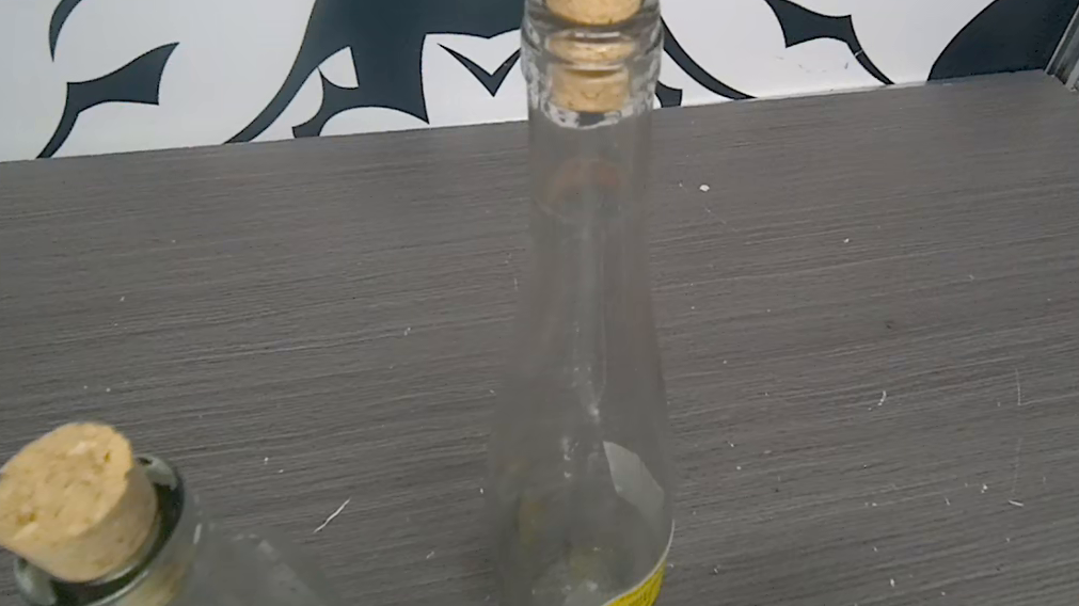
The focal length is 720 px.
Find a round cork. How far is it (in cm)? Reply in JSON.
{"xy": [69, 511], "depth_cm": 12.2}
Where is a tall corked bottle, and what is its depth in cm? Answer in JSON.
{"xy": [582, 427], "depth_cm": 21.2}
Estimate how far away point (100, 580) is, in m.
0.130
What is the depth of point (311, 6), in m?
0.571
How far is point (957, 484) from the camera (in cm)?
42.5
